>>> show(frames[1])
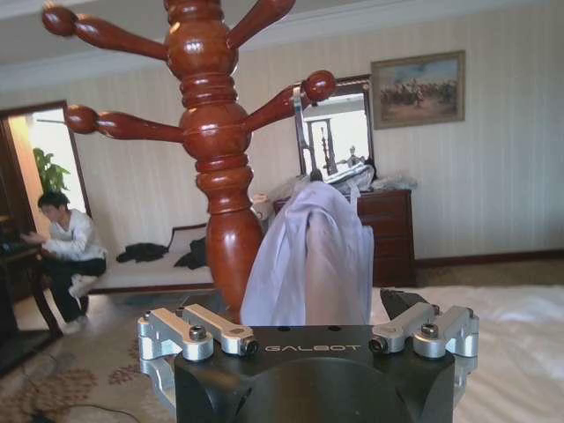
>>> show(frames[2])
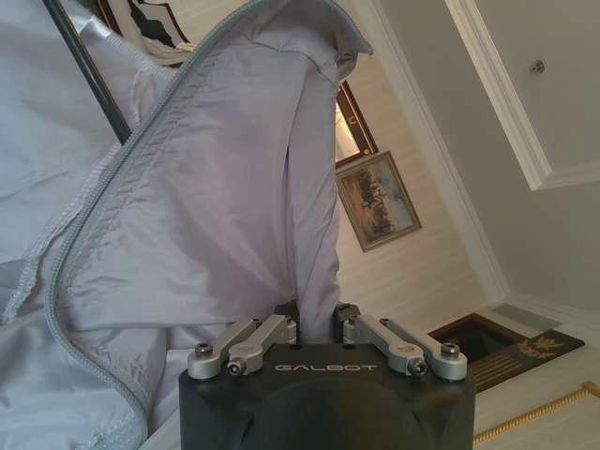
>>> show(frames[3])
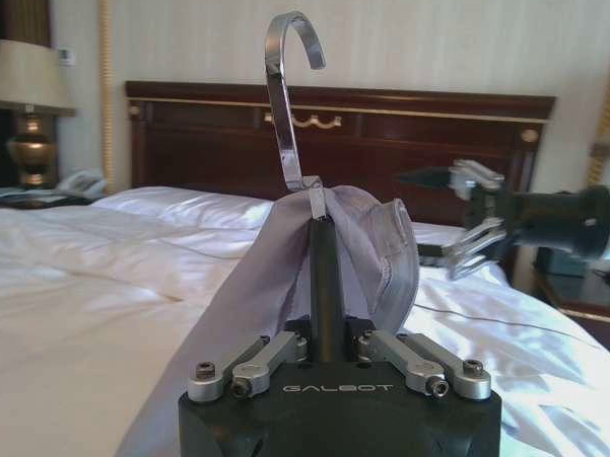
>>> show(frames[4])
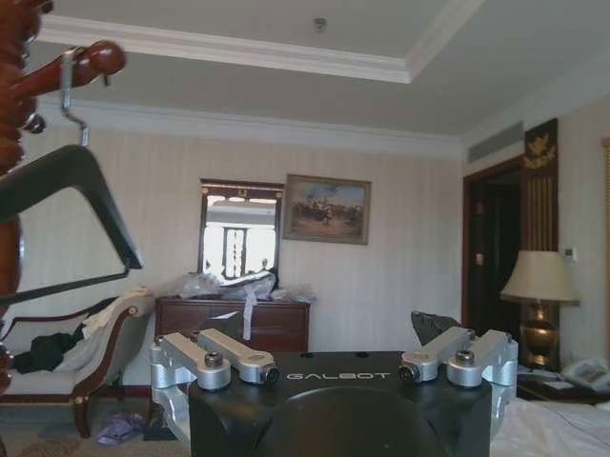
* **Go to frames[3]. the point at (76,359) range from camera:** 0.61 m
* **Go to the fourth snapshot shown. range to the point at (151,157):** 3.36 m
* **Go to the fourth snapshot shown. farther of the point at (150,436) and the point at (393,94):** the point at (393,94)
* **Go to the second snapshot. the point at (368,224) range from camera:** 3.57 m
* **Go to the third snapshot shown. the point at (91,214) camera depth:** 1.39 m
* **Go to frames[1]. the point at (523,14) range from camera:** 2.97 m
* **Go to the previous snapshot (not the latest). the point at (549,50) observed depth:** 1.49 m
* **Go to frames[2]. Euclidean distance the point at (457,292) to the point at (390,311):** 0.70 m
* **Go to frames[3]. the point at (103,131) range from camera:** 2.26 m
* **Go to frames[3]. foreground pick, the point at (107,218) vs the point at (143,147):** the point at (107,218)
